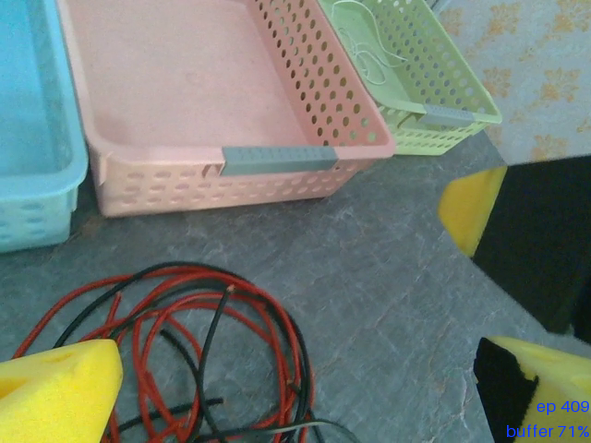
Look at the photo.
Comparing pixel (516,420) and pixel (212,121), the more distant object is pixel (212,121).
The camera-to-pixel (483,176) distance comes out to 13.2 cm.
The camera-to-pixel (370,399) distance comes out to 25.9 cm.
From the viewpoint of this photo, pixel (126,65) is 30.0 cm away.
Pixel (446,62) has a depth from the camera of 44.9 cm.
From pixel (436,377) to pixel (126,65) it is 36.2 cm.
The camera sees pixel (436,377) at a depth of 29.4 cm.
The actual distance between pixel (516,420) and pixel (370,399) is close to 20.1 cm.
